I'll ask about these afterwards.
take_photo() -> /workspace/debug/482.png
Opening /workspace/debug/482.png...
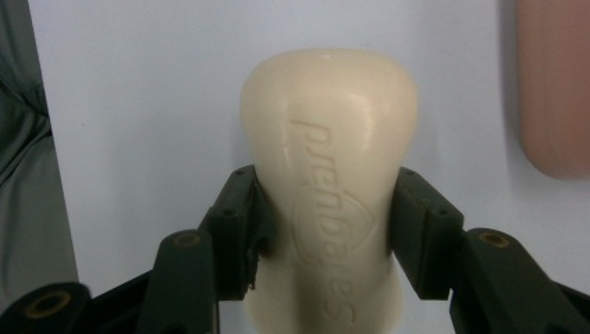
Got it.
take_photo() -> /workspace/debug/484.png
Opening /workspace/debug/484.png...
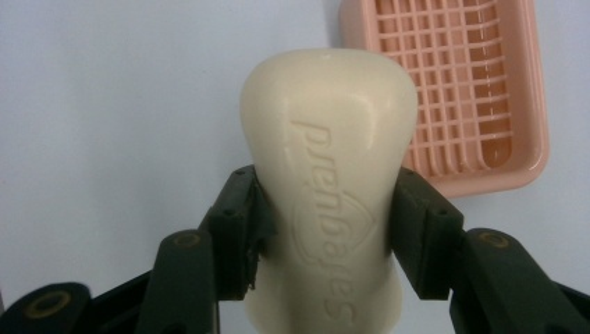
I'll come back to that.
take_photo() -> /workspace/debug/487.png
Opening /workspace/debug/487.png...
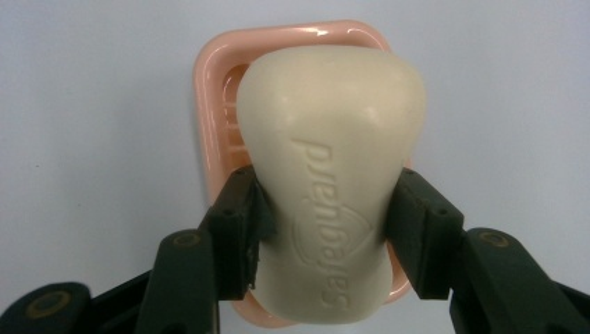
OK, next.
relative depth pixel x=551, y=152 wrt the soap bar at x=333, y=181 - 91 mm.
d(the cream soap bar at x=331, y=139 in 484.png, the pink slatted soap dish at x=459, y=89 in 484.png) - 121 mm.
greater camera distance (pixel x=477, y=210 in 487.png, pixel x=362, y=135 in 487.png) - Pixel x=477, y=210 in 487.png.
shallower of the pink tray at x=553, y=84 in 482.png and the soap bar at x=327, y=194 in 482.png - The soap bar.
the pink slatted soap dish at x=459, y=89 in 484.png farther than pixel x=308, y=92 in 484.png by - 86 mm.
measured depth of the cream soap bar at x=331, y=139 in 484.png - 73 mm.
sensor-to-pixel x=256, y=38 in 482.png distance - 126 mm.
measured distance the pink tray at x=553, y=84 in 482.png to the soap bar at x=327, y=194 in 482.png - 96 mm.
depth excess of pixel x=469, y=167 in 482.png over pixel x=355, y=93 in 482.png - 56 mm.
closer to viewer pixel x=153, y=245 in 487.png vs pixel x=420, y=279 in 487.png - Pixel x=420, y=279 in 487.png.
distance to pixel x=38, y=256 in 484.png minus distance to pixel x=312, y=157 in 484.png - 85 mm.
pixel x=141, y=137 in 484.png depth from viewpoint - 161 mm.
